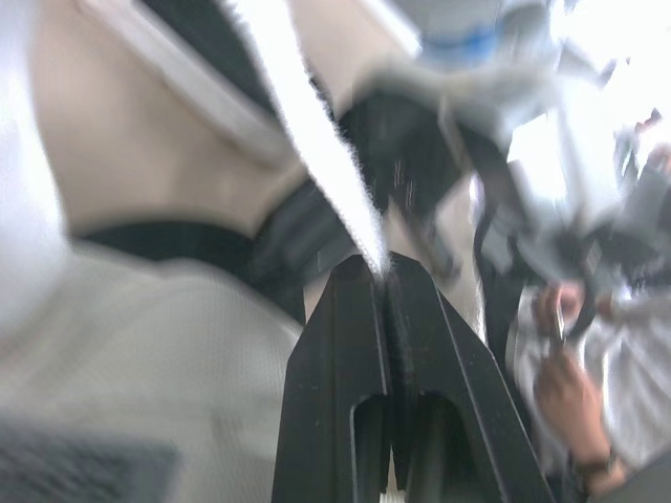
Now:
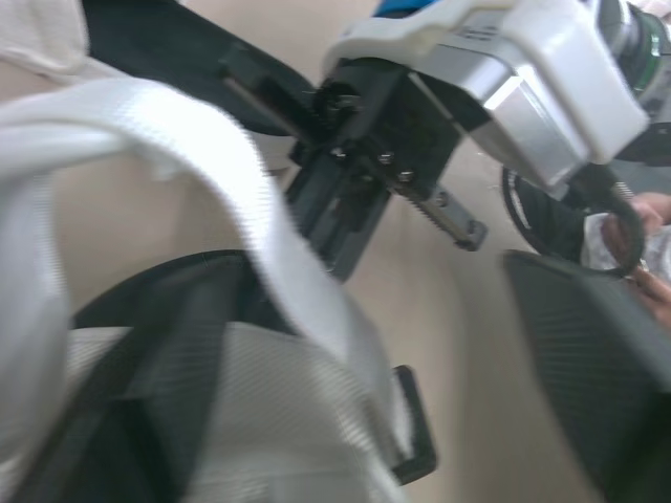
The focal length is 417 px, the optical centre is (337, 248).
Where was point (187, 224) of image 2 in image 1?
[185, 187]
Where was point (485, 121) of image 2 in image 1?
[494, 171]
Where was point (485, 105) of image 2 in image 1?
[501, 158]
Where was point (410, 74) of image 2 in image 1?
[438, 119]
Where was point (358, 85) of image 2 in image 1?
[388, 111]
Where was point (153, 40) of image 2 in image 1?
[202, 10]
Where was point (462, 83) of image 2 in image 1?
[488, 135]
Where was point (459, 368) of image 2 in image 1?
hidden
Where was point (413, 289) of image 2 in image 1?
hidden
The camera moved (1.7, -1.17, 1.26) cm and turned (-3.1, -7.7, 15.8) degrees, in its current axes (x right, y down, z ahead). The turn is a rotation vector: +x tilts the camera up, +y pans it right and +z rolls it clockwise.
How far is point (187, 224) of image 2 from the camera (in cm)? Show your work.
In image 1: (185, 187)
Lens distortion: small
Corrected for the turn = (185, 187) rotated by (3.1, 7.7, -15.8) degrees = (231, 202)
Parallax in x = 231 − 187 = 44 px
Pixels from centre = 231 − 337 = -106 px
Depth = (focal length × move right − pixels from centre × move ahead) ÷ parallax = (417 × 1.7 − (-106) × 1.26) ÷ 44 = (708.9 − (-133.56)) ÷ 44 = 842.46 ÷ 44 = 19.1 cm
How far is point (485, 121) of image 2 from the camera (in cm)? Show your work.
In image 1: (494, 171)
Lens distortion: small
Corrected for the turn = (494, 171) rotated by (3.1, 7.7, -15.8) degrees = (531, 91)
Parallax in x = 531 − 485 = 46 px
Pixels from centre = 531 − 337 = 194 px
Depth = (focal length × move right − pixels from centre × move ahead) ÷ parallax = (417 × 1.7 − 194 × 1.26) ÷ 46 = (708.9 − 244.44) ÷ 46 = 464.46 ÷ 46 = 10.1 cm
